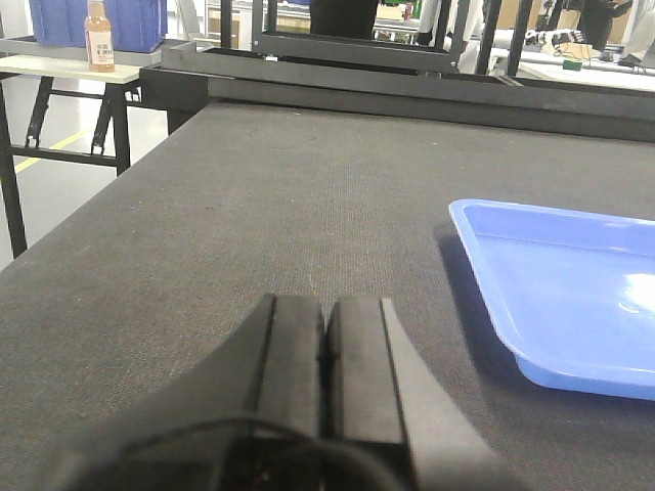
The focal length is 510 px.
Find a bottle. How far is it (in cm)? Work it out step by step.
Position in the image: (99, 37)
Endpoints: (86, 37), (112, 35)
Size in the image = √((112 − 86)² + (37 − 35)²) = 26 px
Physical size ≈ 5.1 cm
Distance from the camera = focal length × physical size ÷ size in the image = 510 × 5.1 ÷ 26 = 100.0 cm
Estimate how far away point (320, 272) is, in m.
0.431
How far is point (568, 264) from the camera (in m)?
0.472
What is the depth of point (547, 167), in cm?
77.5
